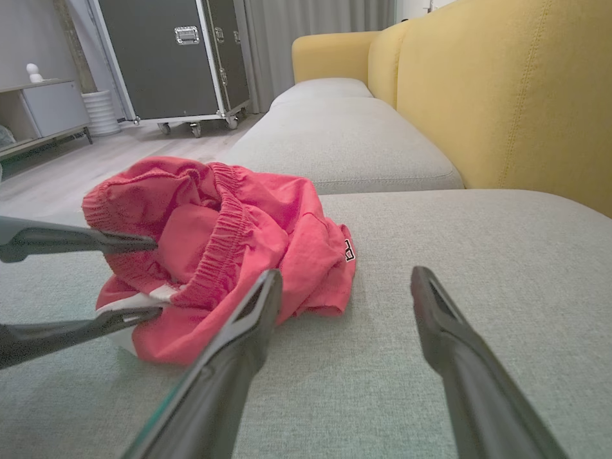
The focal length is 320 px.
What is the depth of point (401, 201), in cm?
42.1
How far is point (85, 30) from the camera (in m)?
2.784
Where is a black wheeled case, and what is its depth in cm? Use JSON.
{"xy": [174, 53], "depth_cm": 220.2}
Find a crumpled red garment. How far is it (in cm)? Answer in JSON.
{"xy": [219, 233], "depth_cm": 20.7}
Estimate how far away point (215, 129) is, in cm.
271.7
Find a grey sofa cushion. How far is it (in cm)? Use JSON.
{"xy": [509, 285], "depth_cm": 26.4}
